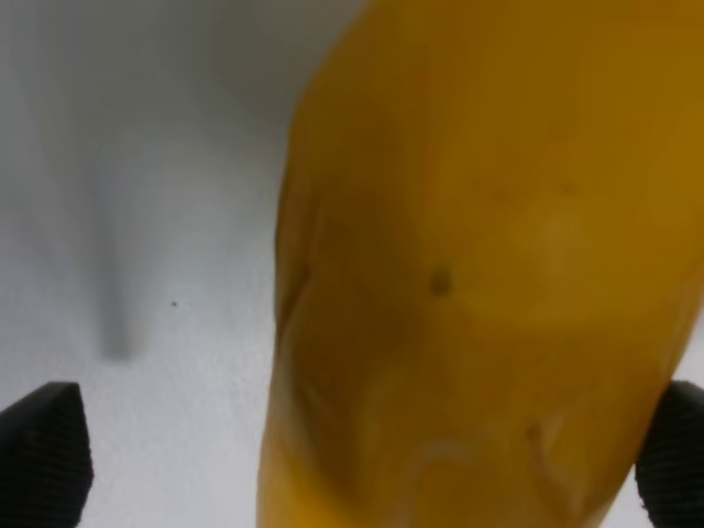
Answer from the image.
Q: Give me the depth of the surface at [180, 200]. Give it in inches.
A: 4.5 inches
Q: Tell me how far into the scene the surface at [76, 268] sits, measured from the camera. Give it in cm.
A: 12.0 centimeters
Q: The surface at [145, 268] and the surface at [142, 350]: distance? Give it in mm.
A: 17 millimeters
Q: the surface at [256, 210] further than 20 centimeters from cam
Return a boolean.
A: False
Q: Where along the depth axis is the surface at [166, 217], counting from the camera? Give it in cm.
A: 11.6 centimeters
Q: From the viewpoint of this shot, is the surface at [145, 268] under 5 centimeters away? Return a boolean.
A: False
